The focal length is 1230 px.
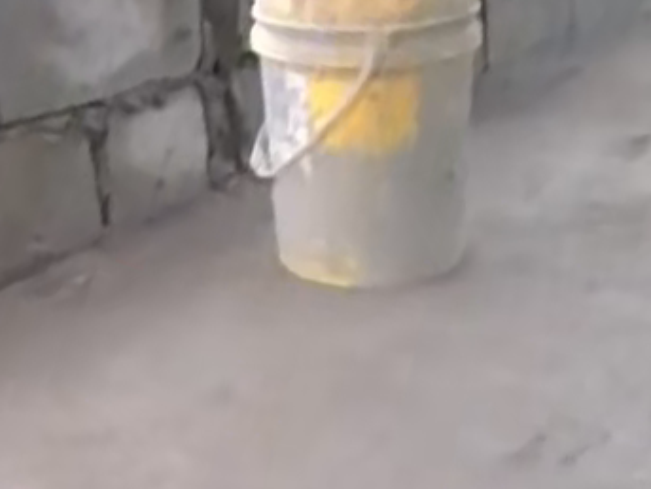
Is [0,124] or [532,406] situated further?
[0,124]

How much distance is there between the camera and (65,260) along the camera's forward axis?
5.393 ft

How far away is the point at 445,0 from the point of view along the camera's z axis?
1556 millimetres

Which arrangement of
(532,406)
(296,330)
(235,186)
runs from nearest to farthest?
(532,406), (296,330), (235,186)

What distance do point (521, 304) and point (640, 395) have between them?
1.087 ft

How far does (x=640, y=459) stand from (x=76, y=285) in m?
0.76

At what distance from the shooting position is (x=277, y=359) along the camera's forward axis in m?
1.54

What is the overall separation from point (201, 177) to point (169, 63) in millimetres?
182

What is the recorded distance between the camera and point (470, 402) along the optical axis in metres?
1.39

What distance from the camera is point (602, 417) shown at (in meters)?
1.33

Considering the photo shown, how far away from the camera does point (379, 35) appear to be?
1.54 metres

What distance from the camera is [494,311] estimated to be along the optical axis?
1.66 m

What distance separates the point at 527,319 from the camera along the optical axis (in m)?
1.64

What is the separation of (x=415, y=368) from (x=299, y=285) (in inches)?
16.18

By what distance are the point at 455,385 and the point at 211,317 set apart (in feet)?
1.12

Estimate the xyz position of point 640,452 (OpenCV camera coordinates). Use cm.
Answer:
(33.1, 21.8, 128.4)

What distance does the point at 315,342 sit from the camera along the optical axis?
152.4 cm

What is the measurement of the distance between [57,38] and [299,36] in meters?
0.36

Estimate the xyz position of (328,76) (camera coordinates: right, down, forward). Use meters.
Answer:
(0.004, -0.210, 1.557)

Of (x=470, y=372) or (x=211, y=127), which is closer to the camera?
(x=470, y=372)

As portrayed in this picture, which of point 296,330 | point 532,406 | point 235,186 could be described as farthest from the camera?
point 235,186

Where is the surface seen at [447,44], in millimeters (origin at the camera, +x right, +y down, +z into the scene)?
(155, -254, 1575)

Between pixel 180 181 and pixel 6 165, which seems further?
pixel 180 181
